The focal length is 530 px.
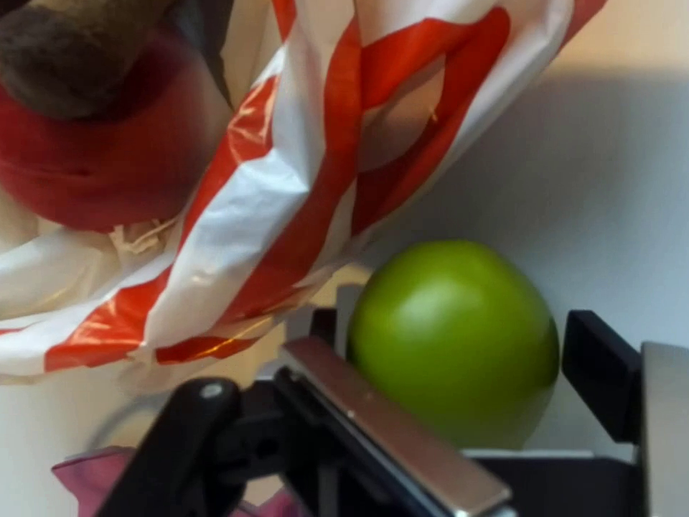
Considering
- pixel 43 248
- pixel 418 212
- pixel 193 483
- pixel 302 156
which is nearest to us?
pixel 193 483

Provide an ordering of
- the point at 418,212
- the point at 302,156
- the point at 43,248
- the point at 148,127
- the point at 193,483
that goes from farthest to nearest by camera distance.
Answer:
the point at 418,212 → the point at 43,248 → the point at 148,127 → the point at 302,156 → the point at 193,483

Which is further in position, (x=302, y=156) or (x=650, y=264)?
(x=650, y=264)

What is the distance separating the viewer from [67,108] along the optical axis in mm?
119

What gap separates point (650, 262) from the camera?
6.91 inches

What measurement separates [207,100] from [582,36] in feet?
0.400

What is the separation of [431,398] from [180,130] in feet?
0.311

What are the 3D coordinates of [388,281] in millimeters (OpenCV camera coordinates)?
(12, 6, 142)

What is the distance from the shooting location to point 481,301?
0.132 metres

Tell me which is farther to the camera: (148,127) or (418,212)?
(418,212)

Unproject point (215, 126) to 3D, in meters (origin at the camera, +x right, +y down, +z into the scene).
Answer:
(-0.037, -0.038, 0.152)

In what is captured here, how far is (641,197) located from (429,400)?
10.5cm

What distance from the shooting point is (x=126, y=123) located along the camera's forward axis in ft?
0.428

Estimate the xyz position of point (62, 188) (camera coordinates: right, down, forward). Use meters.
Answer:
(-0.073, -0.018, 0.138)

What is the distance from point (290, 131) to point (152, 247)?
0.237 feet

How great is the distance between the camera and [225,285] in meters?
0.123

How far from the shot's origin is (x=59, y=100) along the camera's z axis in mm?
116

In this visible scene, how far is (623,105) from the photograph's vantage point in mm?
171

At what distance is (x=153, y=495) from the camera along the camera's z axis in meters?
0.079

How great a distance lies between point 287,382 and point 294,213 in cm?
3.8

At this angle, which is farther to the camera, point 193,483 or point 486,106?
point 486,106

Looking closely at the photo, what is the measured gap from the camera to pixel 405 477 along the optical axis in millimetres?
79

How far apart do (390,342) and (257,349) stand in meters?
0.111
